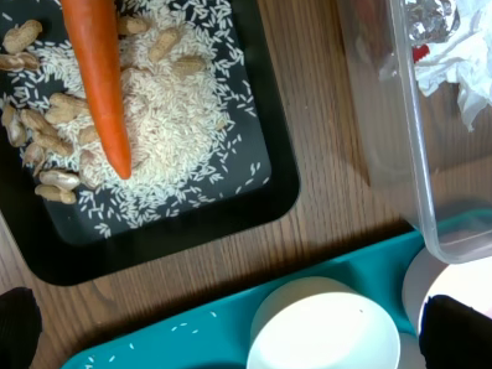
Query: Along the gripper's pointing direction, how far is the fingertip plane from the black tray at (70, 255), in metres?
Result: Roughly 0.161 metres ahead of the tips.
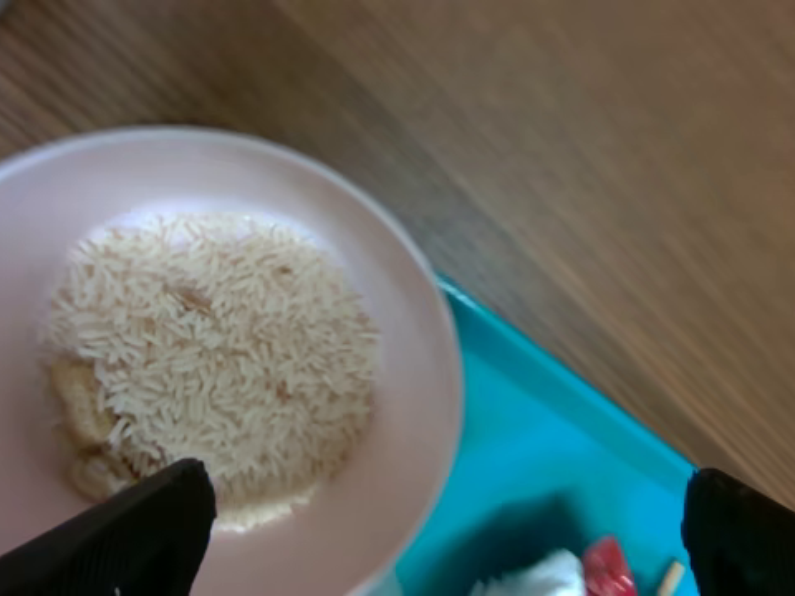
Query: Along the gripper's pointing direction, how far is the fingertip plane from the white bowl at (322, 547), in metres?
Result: Roughly 0.032 metres ahead of the tips.
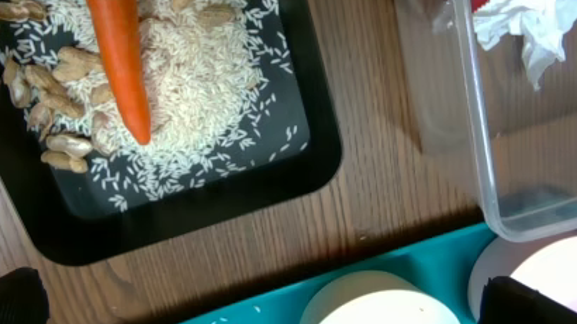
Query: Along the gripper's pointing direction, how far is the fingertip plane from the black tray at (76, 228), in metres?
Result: Roughly 0.163 metres ahead of the tips.
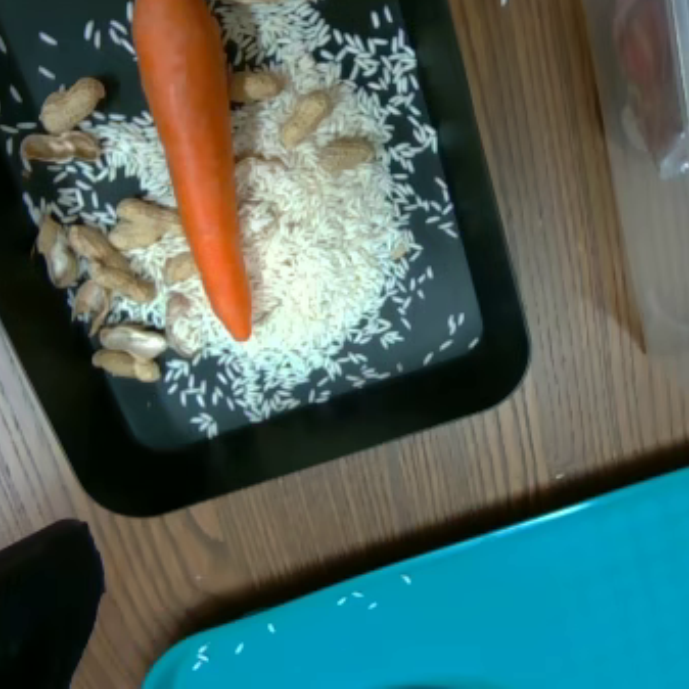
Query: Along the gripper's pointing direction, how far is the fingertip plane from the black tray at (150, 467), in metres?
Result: Roughly 0.164 metres ahead of the tips.
